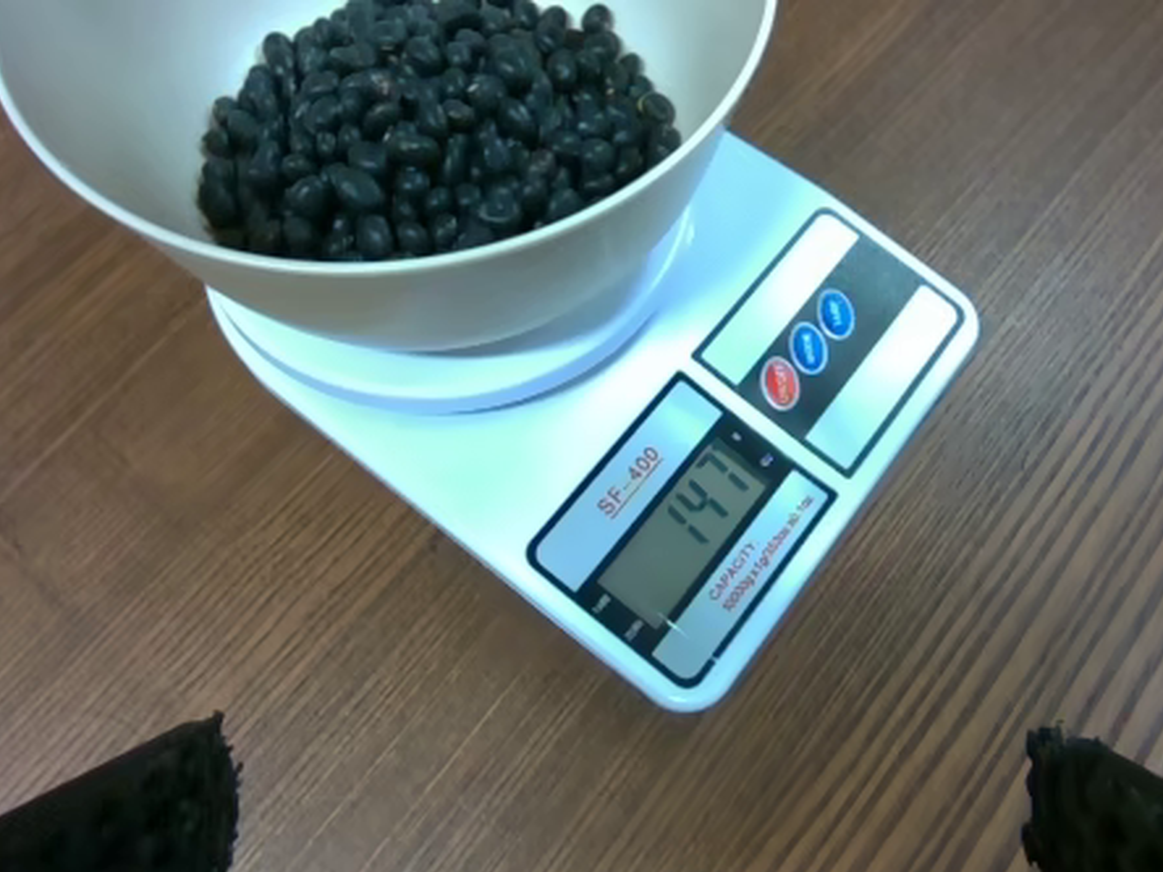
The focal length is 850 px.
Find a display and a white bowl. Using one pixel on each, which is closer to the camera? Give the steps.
Display: pixel (713, 496), depth ≈ 22.9 cm
White bowl: pixel (113, 69), depth ≈ 20.5 cm
Comparison: 20.5 < 22.9
Closer to the camera: white bowl
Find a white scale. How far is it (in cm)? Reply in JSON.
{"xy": [643, 454], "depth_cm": 23.0}
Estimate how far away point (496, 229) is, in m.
0.210
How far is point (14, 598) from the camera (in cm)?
23.3
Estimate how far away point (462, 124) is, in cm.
21.4
